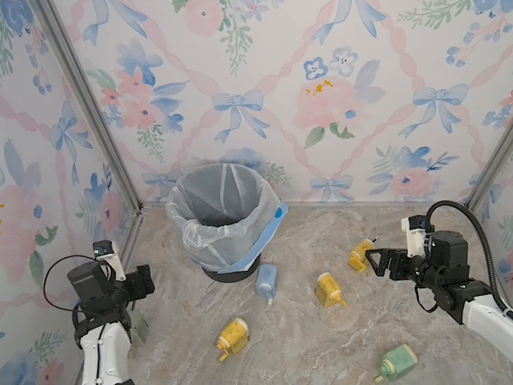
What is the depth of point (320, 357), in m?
0.896
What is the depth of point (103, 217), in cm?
106.7
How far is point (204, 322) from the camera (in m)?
0.953
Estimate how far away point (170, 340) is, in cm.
92.4
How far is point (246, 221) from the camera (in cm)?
82.0
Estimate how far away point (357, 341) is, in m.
0.920
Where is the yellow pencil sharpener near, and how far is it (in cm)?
(234, 339), 84.8 cm
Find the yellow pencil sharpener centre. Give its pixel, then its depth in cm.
(328, 290), 93.2 cm
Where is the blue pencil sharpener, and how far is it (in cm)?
(267, 275), 95.9 cm
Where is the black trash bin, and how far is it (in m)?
(224, 278), 1.034 m
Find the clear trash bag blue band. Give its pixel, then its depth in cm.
(230, 213), 103.1 cm
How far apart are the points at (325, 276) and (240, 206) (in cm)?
30.9
